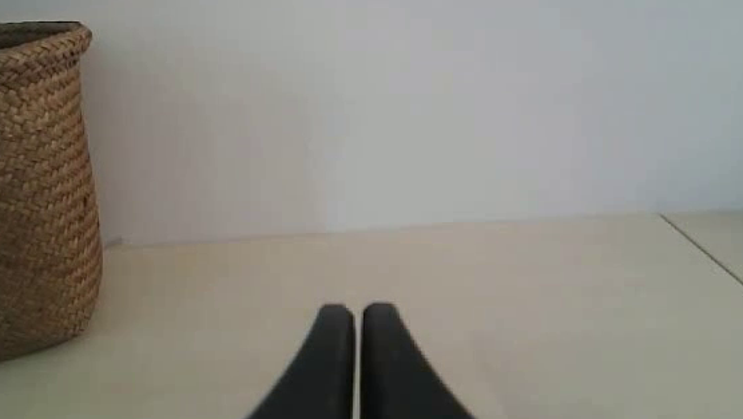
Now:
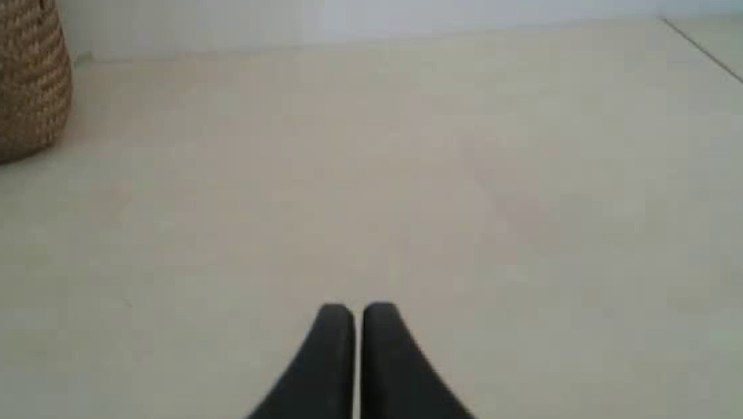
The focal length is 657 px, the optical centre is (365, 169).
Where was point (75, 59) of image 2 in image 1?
[107, 244]
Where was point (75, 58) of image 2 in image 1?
[107, 243]
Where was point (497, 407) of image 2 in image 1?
out of view
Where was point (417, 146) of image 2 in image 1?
[431, 341]
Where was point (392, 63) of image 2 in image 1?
[405, 253]
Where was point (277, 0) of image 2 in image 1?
[298, 192]
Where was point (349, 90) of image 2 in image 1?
[364, 280]
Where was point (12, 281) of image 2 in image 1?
out of view
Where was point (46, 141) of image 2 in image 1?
[72, 332]
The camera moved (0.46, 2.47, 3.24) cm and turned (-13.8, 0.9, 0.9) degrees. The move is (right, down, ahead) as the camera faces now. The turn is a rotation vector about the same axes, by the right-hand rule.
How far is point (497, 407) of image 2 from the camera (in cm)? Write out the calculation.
In image 1: out of view, so can't triangulate
Depth by eye: about 31.0 cm
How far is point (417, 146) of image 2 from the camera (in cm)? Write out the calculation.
In image 1: (431, 341)
Lens distortion: small
Corrected for the turn = (431, 341) rotated by (13.8, -0.9, -0.9) degrees = (420, 178)
Disparity in y = 178 - 146 = 32 px
Pixels from centre = 178 - 169 = 9 px
Depth = (focal length * move down - pixels from centre * move ahead) / disparity = (657 * 2.47 - 9 * 3.24) / 32 = (1622.79 - 29.16) / 32 = 1593.63 / 32 = 49.8 cm
